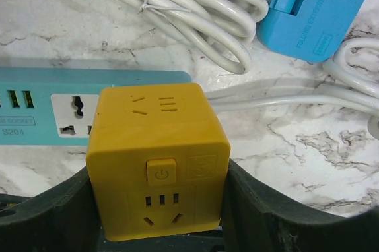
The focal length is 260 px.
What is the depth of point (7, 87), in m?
0.167
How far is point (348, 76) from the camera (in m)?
0.176
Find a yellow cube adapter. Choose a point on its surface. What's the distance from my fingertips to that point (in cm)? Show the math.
Where the fingertips would meet: at (167, 164), depth: about 14.9 cm
Yellow cube adapter: at (159, 158), depth: about 10.5 cm
Ahead = object depth - fingertip depth = 10.5 - 14.9 = -4.4 cm
Right of the fingertips: about -0.2 cm
Down from the fingertips: about -0.8 cm
Distance = sqrt(ahead^2 + right^2 + down^2) = sqrt((-4.4)^2 + (-0.2)^2 + (-0.8)^2) = 4.5 cm
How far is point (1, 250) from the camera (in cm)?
5.4
